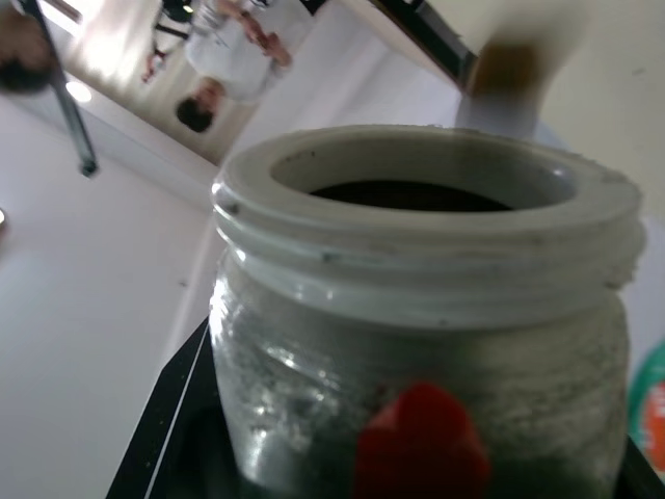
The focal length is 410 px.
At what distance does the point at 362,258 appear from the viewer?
6.2cm

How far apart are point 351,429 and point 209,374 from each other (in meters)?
0.023

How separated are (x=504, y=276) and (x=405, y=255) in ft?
0.059

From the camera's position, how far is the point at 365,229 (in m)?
0.063

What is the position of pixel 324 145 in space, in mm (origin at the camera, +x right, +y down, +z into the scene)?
(-1, -19, 73)

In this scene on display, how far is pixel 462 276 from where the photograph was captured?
0.065m

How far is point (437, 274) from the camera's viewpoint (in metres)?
0.064

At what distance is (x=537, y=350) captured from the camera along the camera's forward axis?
6.3 cm

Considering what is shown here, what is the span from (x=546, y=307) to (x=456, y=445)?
2.9 centimetres

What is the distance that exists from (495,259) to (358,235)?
24 mm

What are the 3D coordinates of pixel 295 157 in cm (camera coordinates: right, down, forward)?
(-0.6, -1.6, 7.1)

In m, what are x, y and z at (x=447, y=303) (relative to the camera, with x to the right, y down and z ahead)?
(0.017, 0.008, 0.063)

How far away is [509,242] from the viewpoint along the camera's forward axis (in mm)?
69

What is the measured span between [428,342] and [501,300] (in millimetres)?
15

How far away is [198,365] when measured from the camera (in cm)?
6.4

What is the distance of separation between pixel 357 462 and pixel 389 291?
2.4 cm

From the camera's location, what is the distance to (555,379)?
6.1 centimetres

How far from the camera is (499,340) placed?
0.062 metres
